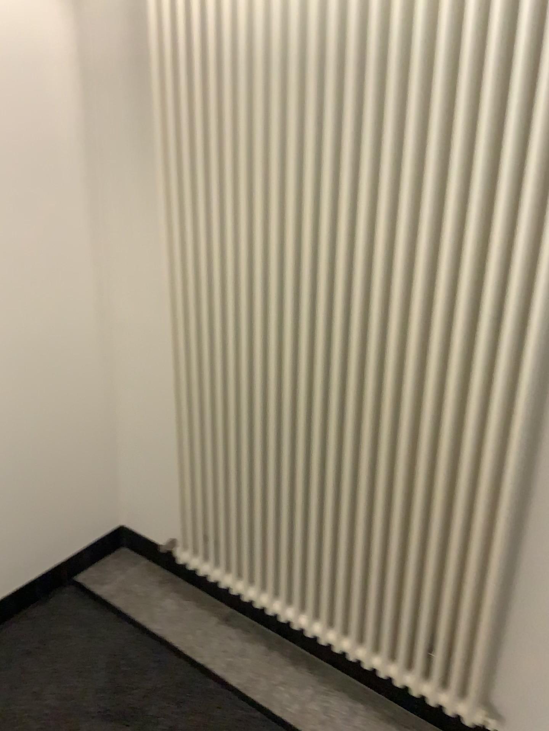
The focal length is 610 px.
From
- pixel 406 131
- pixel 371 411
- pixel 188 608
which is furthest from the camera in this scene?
pixel 188 608

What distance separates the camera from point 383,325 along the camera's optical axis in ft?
4.39

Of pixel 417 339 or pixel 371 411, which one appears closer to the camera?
pixel 417 339

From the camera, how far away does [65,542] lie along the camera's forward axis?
6.96 feet

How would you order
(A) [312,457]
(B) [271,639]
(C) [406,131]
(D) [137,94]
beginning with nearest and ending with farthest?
(C) [406,131]
(A) [312,457]
(D) [137,94]
(B) [271,639]

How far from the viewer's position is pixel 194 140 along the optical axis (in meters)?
1.50

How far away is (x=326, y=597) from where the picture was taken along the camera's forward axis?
5.47 ft

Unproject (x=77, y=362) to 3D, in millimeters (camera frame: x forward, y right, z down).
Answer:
(2012, -647, 17)

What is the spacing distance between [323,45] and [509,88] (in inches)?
15.5

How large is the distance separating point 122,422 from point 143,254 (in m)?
0.64

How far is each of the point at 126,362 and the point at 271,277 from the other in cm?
78

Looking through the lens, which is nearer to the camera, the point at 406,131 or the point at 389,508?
the point at 406,131

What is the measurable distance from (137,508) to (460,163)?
5.46ft

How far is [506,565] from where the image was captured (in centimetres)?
141

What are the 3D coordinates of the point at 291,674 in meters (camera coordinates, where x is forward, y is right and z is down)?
(1.77, 0.05, 0.92)

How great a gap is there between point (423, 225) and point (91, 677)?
1544 mm

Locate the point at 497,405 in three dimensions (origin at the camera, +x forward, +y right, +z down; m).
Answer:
(1.22, 0.45, 0.10)

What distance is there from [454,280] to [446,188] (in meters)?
0.18

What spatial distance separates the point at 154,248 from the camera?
1.80 meters

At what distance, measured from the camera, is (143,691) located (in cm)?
172

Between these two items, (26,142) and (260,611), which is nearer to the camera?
(26,142)

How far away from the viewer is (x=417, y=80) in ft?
3.69

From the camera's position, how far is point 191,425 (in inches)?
70.8
